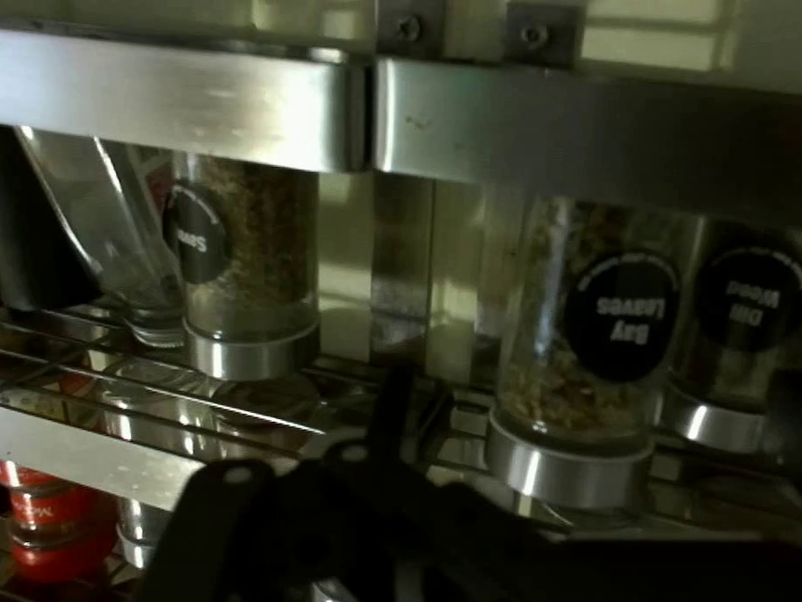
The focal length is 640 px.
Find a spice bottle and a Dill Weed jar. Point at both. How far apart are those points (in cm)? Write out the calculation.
Spice bottle: pixel (595, 343), depth: about 14.9 cm
Dill Weed jar: pixel (744, 308), depth: about 17.2 cm
Difference in the image plane: about 4.5 cm
Depth difference = 17.2 - 14.9 = 2.3 cm
Total distance = sqrt(difference in the image plane^2 + depth difference^2) = sqrt(4.5^2 + 2.3^2) = 5.1 cm
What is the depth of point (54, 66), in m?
0.166
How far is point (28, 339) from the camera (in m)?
0.288
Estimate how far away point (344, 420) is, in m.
0.249
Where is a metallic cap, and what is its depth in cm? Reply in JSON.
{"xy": [573, 462], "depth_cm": 15.3}
